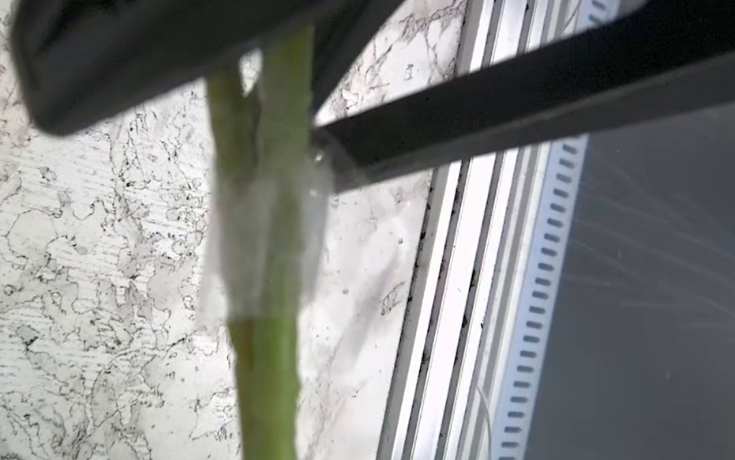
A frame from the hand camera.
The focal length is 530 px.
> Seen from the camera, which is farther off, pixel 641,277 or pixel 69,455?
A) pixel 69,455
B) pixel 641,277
B
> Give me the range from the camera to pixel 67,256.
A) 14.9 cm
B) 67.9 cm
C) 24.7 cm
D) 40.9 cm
C
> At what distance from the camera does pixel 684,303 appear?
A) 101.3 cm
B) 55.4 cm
B
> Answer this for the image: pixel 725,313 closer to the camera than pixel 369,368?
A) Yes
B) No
B
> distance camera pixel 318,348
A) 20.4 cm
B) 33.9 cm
B
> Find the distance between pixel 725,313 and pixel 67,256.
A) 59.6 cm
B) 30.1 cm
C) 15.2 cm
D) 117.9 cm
A
